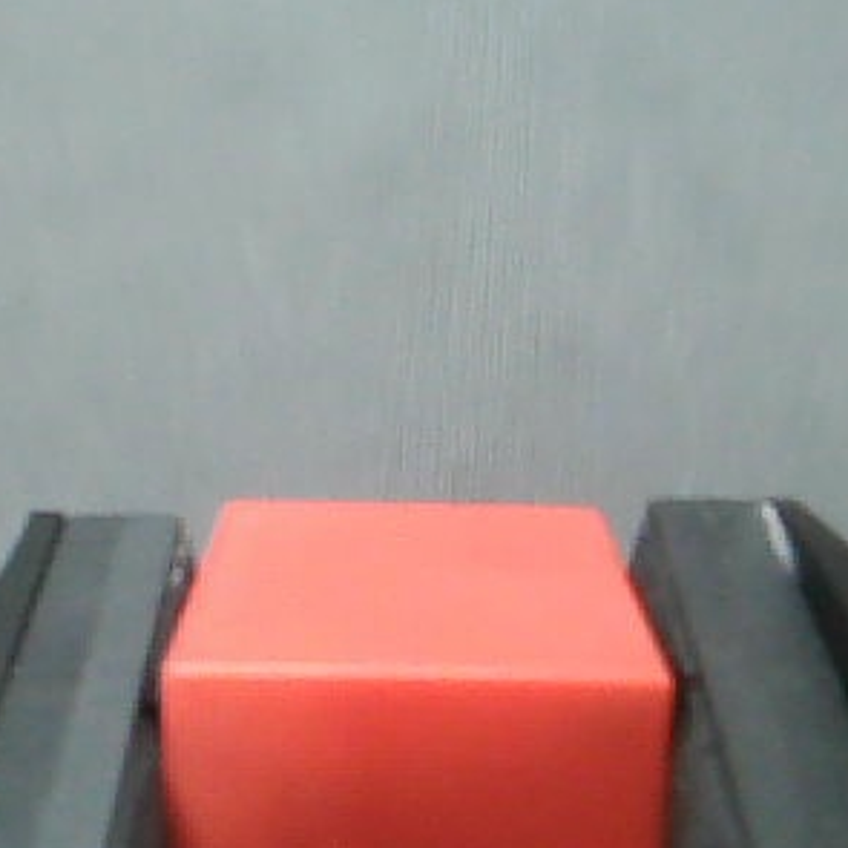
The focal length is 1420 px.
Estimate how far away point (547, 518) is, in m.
0.113
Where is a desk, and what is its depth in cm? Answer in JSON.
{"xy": [199, 7], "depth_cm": 44.0}
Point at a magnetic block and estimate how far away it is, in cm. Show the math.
Position in the image: (412, 728)
Edges: (162, 727), (671, 727)
Size in the image = 671 - 162 = 509 px
True size ≈ 3.2 cm
Distance from the camera = focal length × true size / size in the image = 1420 × 3.2 / 509 = 8.9 cm
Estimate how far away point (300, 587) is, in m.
0.099
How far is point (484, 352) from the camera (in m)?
0.368
